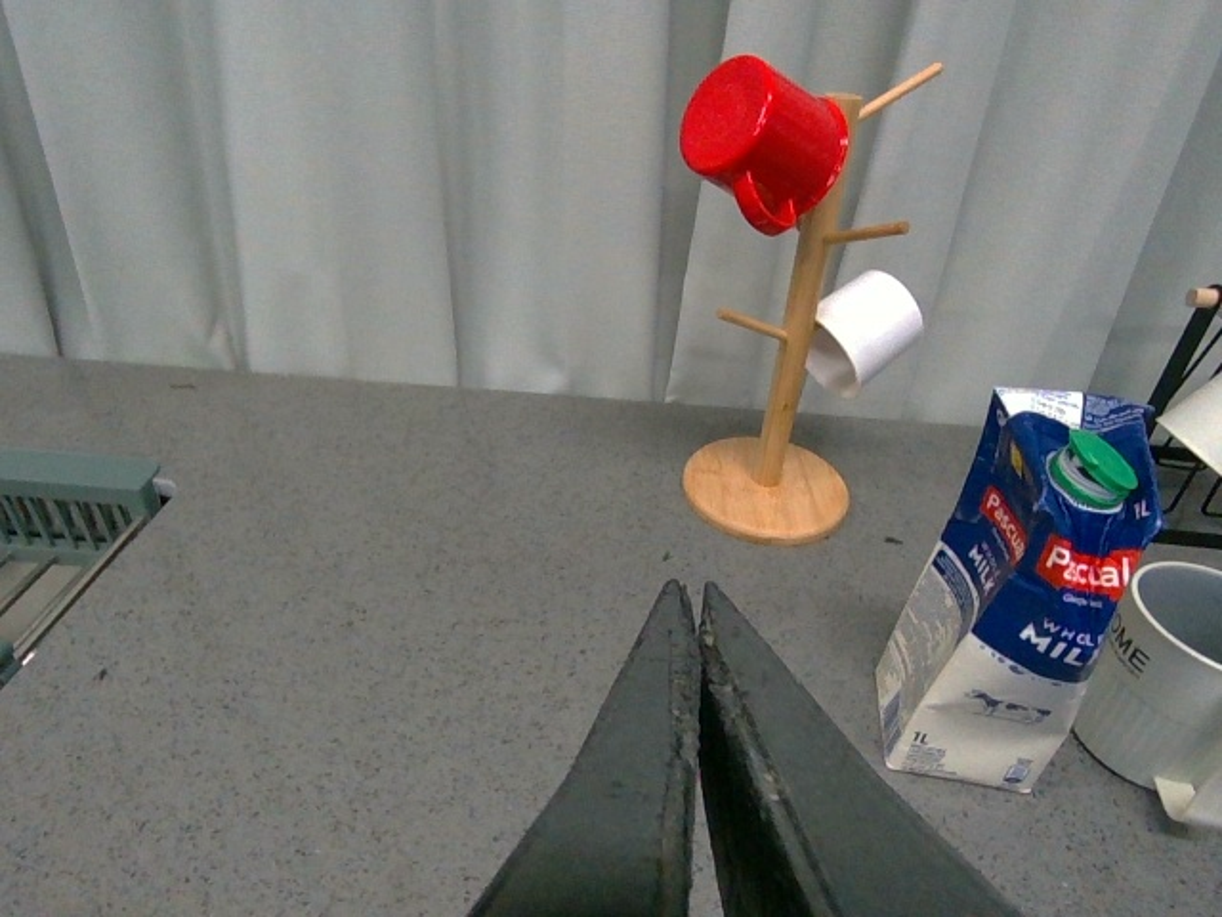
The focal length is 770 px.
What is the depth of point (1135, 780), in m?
0.40
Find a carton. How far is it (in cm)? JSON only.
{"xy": [995, 640], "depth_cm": 33.0}
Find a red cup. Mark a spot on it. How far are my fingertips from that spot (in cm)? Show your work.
Where the fingertips would meet: at (687, 609), depth ≈ 10.2 cm
Red cup: at (770, 142), depth ≈ 39.7 cm
Ahead = object depth - fingertip depth = 39.7 - 10.2 = 29.5 cm
Right of the fingertips ≈ 7.3 cm
Down from the fingertips ≈ -19.0 cm
Total distance = √(ahead² + right² + down²) = √(29.5² + 7.3² + (-19.0)²) = 35.8 cm
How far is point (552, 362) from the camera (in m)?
0.71
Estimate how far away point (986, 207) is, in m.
0.62
